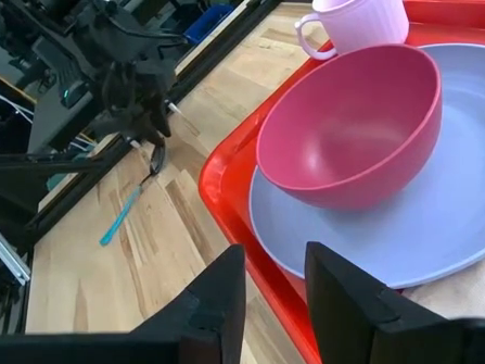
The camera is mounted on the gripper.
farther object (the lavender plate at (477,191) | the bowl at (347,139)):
bowl
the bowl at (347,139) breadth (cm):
14.3
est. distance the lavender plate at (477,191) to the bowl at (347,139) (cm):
11.8
